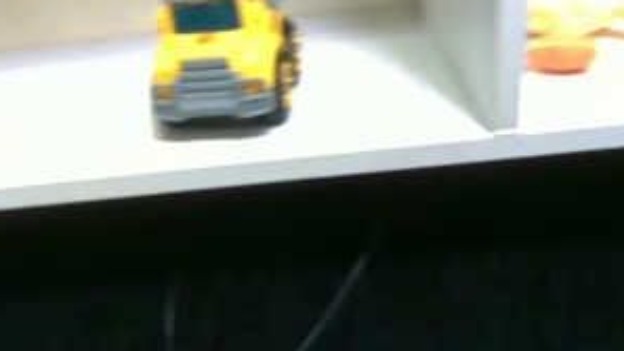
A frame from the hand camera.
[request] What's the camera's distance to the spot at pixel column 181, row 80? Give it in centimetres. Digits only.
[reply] 29.4
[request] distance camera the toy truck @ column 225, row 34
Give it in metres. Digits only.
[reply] 0.297
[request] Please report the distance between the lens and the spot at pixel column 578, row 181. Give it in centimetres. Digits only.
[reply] 42.7
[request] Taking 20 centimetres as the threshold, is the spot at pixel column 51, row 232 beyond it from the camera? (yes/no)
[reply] yes
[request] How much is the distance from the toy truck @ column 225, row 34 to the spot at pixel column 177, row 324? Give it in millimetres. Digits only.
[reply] 148
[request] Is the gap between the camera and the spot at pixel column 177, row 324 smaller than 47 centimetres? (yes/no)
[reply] yes
